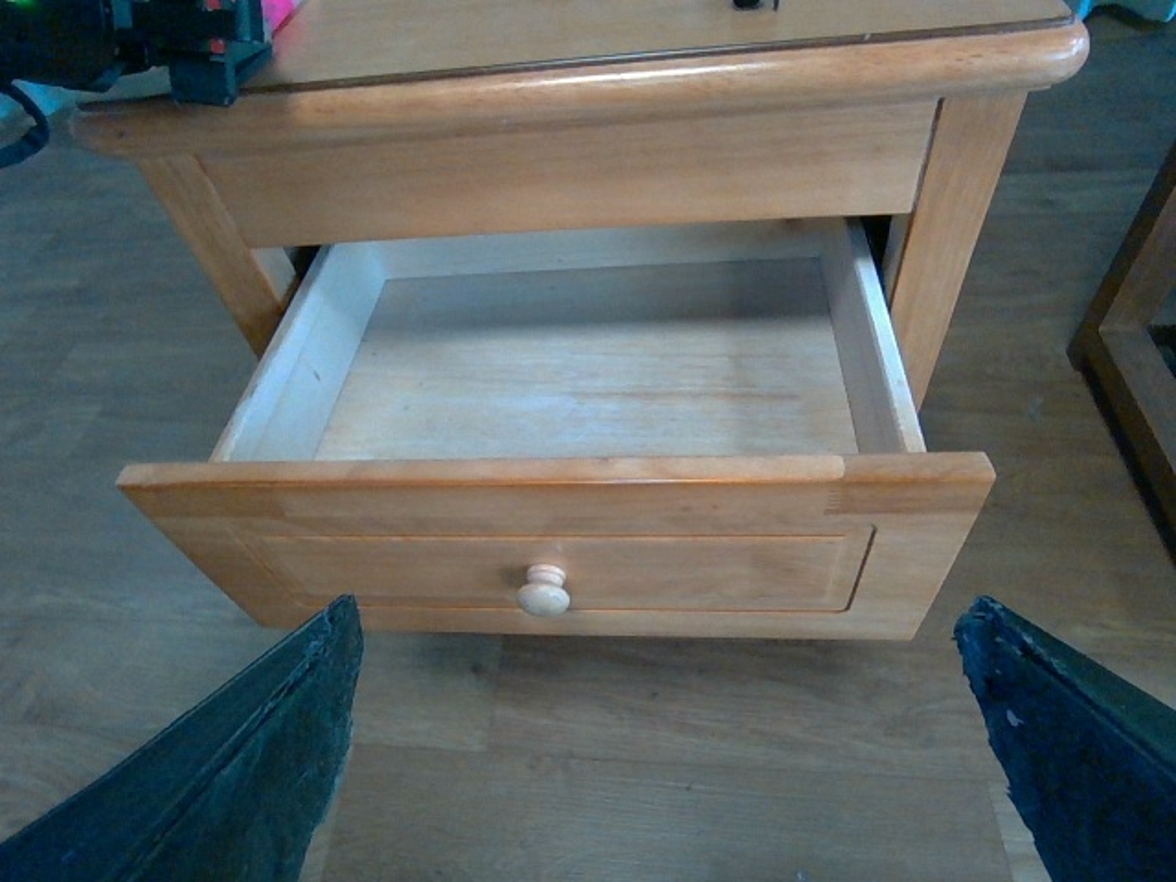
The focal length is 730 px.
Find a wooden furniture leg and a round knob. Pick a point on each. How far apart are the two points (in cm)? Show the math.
Wooden furniture leg: pixel (978, 124), depth ≈ 33.8 cm
Round knob: pixel (541, 598), depth ≈ 33.6 cm
Difference across the image ≈ 30.0 cm
Depth difference = 33.8 - 33.6 = 0.2 cm
Total distance = √(difference across the image² + depth difference²) = √(30.0² + 0.2²) = 30.0 cm
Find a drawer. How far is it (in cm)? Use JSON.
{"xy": [658, 414], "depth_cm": 46.0}
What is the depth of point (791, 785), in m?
0.582
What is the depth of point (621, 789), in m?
0.597
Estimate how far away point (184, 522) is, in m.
0.341
